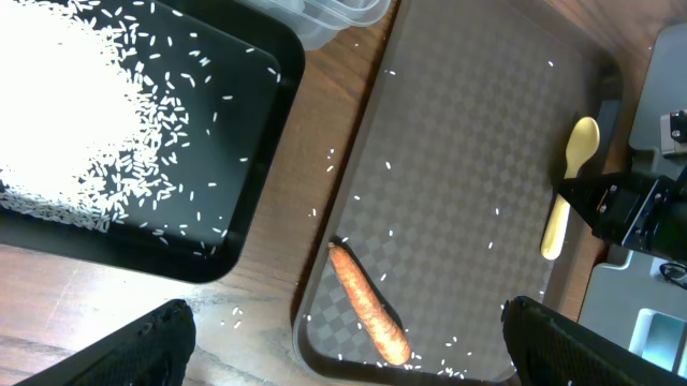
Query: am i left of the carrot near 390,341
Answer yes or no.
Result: Yes
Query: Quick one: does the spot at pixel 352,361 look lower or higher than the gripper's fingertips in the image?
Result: Lower
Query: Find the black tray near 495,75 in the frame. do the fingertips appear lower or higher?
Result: Lower
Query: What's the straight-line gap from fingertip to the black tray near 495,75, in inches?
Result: 13.2
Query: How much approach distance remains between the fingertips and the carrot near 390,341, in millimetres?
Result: 144
